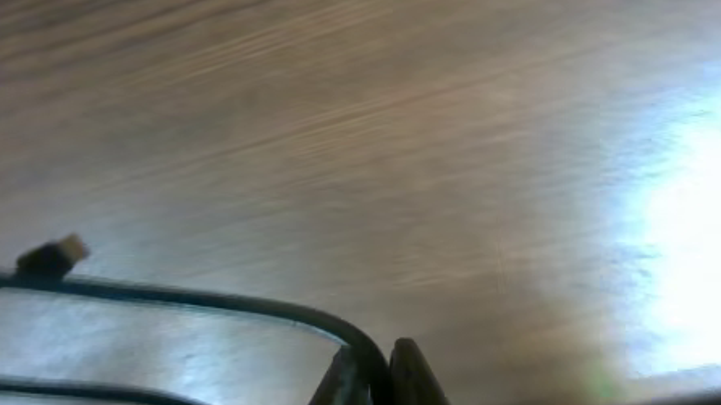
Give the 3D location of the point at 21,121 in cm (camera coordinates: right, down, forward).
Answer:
(-19.0, -4.6, 30.1)

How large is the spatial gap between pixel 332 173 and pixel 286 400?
17.1 cm

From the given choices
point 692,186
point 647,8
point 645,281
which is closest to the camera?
point 647,8

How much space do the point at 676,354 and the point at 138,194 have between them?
33.2 cm

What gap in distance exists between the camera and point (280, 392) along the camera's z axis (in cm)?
36.1

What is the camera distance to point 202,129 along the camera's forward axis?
0.945ft

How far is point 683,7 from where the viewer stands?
22.9 cm

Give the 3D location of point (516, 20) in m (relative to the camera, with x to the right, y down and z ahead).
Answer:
(0.075, -0.087, 0.242)

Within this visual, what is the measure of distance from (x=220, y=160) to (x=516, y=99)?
0.163 m

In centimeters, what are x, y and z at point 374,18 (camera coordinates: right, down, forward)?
(0.7, -9.0, 25.1)

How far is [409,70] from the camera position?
259 millimetres

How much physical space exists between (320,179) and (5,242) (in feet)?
0.682

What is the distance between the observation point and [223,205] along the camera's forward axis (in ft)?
1.005

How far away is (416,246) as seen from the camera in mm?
301

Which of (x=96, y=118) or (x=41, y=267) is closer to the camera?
(x=96, y=118)

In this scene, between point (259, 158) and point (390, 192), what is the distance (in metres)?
0.074

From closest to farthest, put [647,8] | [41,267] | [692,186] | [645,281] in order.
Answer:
[647,8] → [692,186] → [645,281] → [41,267]

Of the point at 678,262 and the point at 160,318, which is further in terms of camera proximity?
the point at 160,318

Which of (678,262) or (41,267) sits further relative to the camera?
(41,267)

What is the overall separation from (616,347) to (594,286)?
4.7 cm

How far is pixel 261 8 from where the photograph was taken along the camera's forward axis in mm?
256

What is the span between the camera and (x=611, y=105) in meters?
0.253

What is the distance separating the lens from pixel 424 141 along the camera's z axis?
274mm
